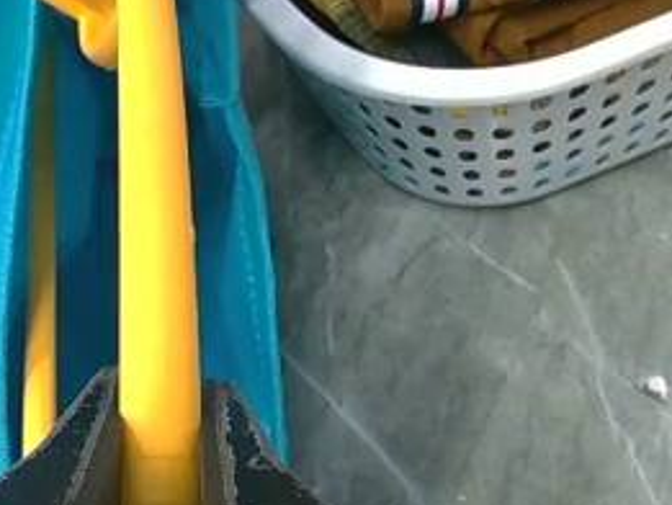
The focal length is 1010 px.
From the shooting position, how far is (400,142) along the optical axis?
13.30 inches

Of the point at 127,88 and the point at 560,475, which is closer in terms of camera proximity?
the point at 127,88

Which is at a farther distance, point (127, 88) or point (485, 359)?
point (485, 359)

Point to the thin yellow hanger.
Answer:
(160, 148)

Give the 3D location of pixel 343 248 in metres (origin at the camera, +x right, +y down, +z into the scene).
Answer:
(0.002, -0.001, 0.369)

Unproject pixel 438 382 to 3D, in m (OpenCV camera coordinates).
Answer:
(0.033, 0.042, 0.332)

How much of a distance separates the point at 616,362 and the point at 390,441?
0.248 feet

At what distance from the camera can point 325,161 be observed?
395mm

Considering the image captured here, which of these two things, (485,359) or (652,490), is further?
(485,359)

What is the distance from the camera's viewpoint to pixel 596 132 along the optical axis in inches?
13.10

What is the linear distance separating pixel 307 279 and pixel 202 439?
0.811 feet

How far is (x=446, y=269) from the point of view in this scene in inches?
14.09

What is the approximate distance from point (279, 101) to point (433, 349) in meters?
0.135

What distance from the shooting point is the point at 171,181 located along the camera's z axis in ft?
0.447

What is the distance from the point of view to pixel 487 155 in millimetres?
328

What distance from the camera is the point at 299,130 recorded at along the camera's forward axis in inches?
16.02

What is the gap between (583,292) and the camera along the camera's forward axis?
34.5 centimetres

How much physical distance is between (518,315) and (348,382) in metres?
0.061
